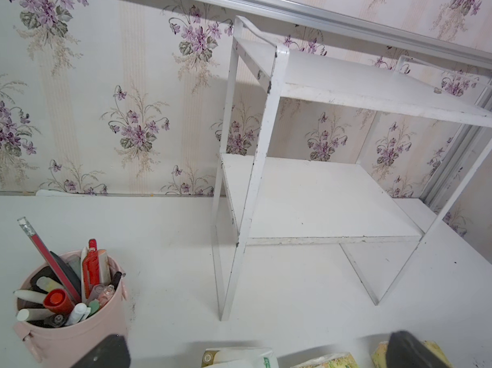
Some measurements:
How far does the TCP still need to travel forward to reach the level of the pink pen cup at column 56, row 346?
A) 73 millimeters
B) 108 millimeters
B
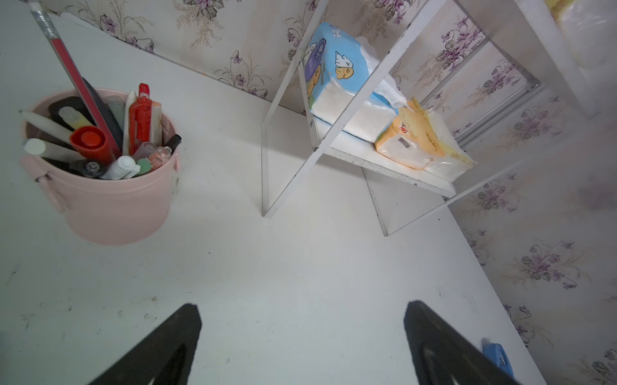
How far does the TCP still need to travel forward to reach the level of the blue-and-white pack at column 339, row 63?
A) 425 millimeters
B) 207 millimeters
B
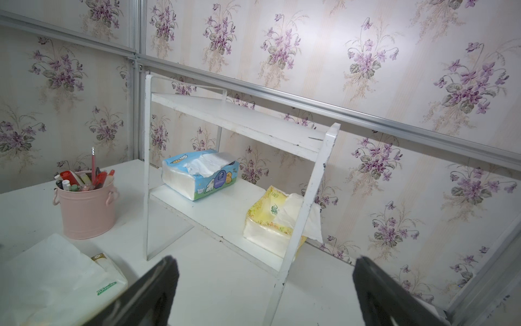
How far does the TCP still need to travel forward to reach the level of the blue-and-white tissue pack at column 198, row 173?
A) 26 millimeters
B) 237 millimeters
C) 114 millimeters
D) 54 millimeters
B
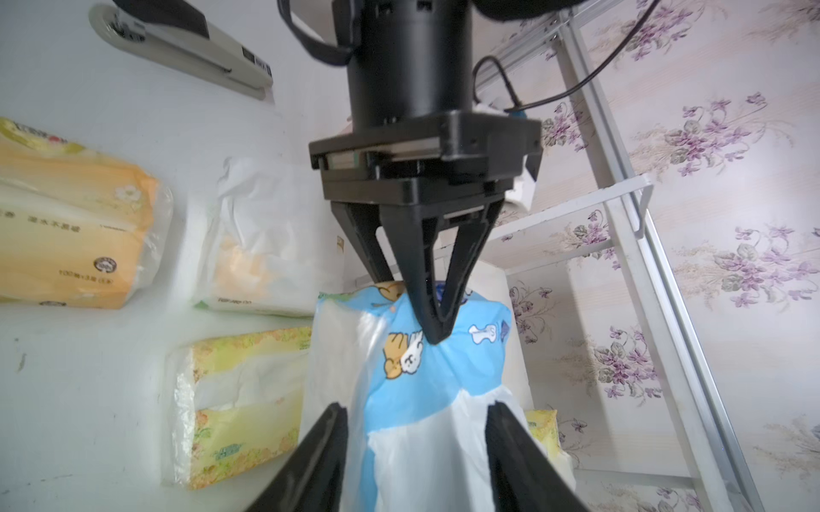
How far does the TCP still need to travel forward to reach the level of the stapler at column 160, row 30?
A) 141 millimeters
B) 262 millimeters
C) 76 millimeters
B
